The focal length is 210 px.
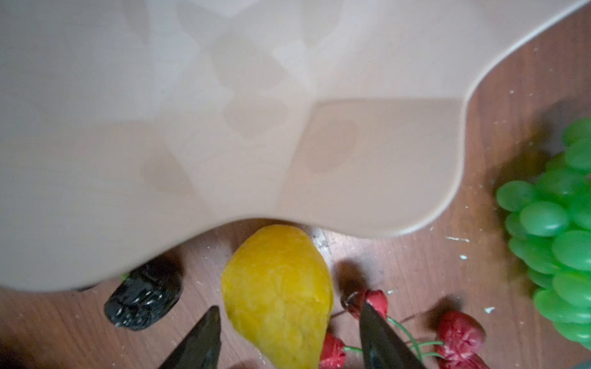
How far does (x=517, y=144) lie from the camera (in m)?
0.14

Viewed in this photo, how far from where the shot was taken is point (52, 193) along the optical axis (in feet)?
0.20

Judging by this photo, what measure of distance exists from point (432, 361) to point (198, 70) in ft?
0.80

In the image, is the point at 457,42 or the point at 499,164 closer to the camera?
the point at 457,42

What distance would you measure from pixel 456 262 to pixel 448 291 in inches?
0.84

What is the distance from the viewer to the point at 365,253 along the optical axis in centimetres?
14.0

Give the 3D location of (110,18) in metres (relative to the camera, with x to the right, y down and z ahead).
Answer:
(-0.074, -0.062, 0.087)

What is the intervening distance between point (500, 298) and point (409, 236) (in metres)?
0.10

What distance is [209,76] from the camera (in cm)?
9.6

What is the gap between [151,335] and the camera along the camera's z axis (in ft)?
0.43

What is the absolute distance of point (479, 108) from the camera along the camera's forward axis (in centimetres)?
13.3

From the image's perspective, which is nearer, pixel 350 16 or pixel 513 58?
pixel 350 16

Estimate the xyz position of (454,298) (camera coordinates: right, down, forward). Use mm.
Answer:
(118, 79, 159)

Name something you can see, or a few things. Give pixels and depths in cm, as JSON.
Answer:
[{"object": "black cherry", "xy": [143, 301], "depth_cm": 10.3}, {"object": "yellow lemon", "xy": [279, 292], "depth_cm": 8.1}]

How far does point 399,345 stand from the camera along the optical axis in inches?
2.68

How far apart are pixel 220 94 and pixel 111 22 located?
1.89 inches

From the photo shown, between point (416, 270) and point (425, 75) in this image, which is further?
point (416, 270)

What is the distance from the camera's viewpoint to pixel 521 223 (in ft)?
0.41
